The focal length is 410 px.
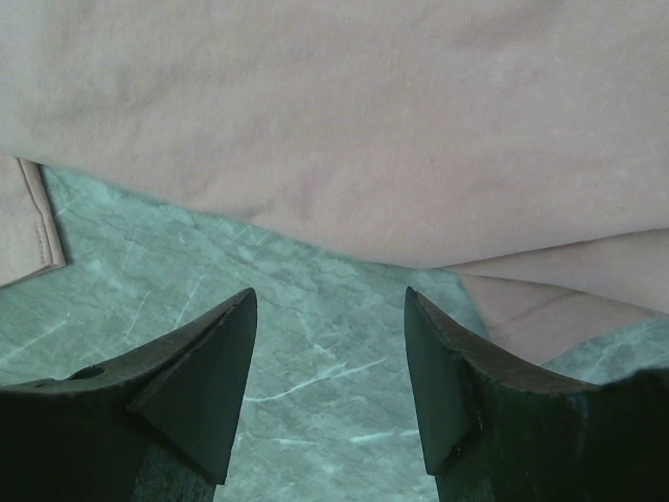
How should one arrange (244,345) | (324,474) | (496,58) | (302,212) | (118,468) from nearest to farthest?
1. (118,468)
2. (244,345)
3. (496,58)
4. (302,212)
5. (324,474)

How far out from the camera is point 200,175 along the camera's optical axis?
20.7 centimetres

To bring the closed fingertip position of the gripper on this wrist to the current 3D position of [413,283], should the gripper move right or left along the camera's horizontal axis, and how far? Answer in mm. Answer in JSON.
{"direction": "right", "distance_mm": 41}

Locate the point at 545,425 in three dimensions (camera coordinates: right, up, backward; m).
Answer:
(0.024, -0.021, -0.048)

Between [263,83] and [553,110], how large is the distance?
0.131 meters

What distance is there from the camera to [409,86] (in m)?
0.184

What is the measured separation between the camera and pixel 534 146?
0.183 metres

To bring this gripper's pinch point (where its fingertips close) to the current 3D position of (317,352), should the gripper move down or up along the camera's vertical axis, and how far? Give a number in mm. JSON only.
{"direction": "down", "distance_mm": 39}

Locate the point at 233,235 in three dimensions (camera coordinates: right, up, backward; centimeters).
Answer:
(-5.7, 0.7, -21.5)

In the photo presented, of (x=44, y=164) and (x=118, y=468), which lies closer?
(x=118, y=468)

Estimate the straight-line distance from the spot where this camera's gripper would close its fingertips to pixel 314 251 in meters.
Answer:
0.066

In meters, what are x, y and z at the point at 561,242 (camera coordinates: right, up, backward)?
(0.103, 0.003, -0.192)

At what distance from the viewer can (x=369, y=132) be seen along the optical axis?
0.191m

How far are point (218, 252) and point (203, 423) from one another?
135 millimetres

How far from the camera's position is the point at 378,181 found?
0.197 meters

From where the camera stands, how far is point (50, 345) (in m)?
0.252

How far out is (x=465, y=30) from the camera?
0.574 feet

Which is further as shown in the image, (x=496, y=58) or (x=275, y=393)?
(x=275, y=393)

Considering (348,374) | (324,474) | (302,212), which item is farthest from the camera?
(324,474)

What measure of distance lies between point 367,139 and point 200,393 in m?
0.138

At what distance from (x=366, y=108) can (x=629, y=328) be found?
16.7cm

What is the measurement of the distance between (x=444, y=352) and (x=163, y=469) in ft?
0.195

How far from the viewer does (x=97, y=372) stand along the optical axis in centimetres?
7.7

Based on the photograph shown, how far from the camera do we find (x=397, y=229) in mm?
202

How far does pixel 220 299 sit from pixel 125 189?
76 mm

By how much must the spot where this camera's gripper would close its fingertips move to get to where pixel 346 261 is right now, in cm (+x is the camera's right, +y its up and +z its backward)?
(0.7, 1.2, -6.1)

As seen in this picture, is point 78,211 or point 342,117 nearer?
point 342,117
